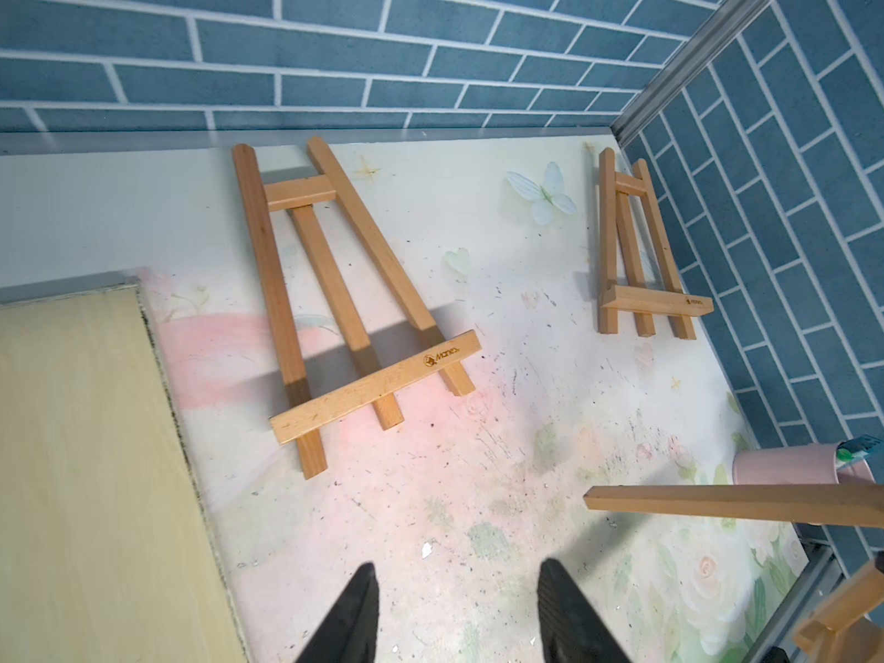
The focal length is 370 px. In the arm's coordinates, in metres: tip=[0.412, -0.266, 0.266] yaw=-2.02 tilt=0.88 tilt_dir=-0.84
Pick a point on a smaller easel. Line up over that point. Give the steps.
Smaller easel: pixel (378, 383)
Where the gripper would land: (330, 513)
Offset right in the picture ≈ 0.022 m
Offset up in the picture ≈ 0.097 m
Picture right, in the arm's axes = (cos(yaw), sin(yaw)) = (cos(-2.02), sin(-2.02)) = (-0.434, -0.901)
Picture up, in the arm's axes = (-sin(yaw), cos(yaw)) = (0.901, -0.434)
Move = offset right × picture right + offset up × picture up = 0.022 × (-0.434, -0.901) + 0.097 × (0.901, -0.434) = (0.078, -0.062) m
New position = tip + move = (0.412, -0.266) + (0.078, -0.062) = (0.490, -0.328) m
Length of the move = √(0.078² + (-0.062)²) = 0.100 m
Lined up to begin with (within 0.02 m)? 0.100 ≥ 0.02, so no
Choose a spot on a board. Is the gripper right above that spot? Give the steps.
Board: pixel (56, 459)
Where the gripper would land: (330, 513)
Offset right in the picture ≈ -0.178 m
Offset up in the picture ≈ 0.036 m
Picture right, in the arm's axes = (cos(yaw), sin(yaw)) = (cos(-2.02), sin(-2.02)) = (-0.434, -0.901)
Picture up, in the arm's axes = (-sin(yaw), cos(yaw)) = (0.901, -0.434)
Move = offset right × picture right + offset up × picture up = -0.178 × (-0.434, -0.901) + 0.036 × (0.901, -0.434) = (0.110, 0.145) m
New position = tip + move = (0.412, -0.266) + (0.110, 0.145) = (0.522, -0.121) m
Length of the move = √(0.110² + 0.145²) = 0.182 m
Lined up (within 0.02 m)? 0.182 ≥ 0.02, so no
